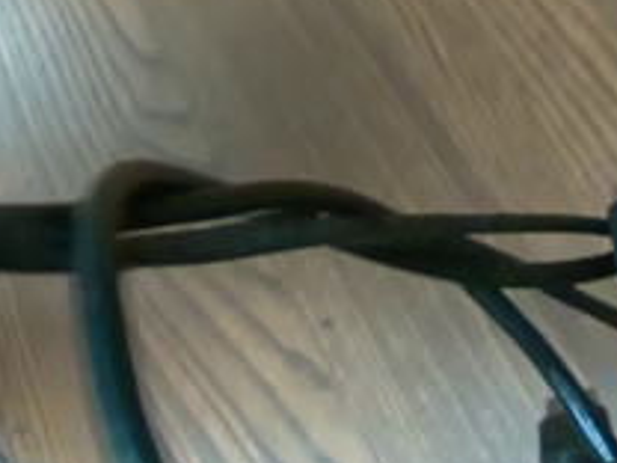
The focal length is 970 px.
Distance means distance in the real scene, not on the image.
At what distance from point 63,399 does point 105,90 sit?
148mm

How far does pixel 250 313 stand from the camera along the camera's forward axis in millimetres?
399

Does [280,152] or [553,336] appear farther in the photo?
[280,152]

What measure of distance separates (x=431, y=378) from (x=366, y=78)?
5.04 inches

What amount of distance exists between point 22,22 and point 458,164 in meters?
0.27

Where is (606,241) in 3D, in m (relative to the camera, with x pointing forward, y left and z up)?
(0.340, -0.105, -0.003)

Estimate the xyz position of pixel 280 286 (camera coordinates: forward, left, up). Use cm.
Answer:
(39.6, 1.1, -2.2)

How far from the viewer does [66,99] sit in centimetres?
48.0

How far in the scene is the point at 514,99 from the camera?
369mm

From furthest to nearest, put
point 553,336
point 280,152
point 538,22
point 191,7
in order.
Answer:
point 191,7 > point 280,152 > point 538,22 > point 553,336

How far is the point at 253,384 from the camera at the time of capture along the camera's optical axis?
1.278 ft

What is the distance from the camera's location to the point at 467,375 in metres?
0.35

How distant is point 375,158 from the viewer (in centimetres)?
39.0

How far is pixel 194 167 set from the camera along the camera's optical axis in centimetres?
43.2

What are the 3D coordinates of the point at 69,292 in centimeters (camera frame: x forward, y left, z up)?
(44.6, 10.9, -2.7)

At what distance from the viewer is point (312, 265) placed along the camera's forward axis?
0.39 m

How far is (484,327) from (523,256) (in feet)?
0.10

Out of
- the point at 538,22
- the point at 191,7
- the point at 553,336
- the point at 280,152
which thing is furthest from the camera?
the point at 191,7

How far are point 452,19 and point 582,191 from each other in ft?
0.31

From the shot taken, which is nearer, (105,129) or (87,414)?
(87,414)

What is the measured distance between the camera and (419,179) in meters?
0.38

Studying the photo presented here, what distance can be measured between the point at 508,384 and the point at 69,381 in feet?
0.65

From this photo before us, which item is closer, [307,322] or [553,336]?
[553,336]
